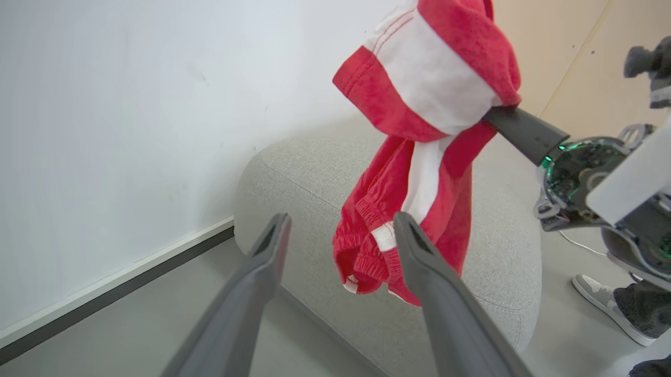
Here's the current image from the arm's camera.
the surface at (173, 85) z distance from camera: 43.1 centimetres
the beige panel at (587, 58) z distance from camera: 108.4 centimetres
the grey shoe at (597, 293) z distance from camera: 83.7 centimetres
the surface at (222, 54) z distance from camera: 47.3 centimetres
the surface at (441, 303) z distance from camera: 6.9 centimetres
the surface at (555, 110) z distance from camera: 121.9 centimetres
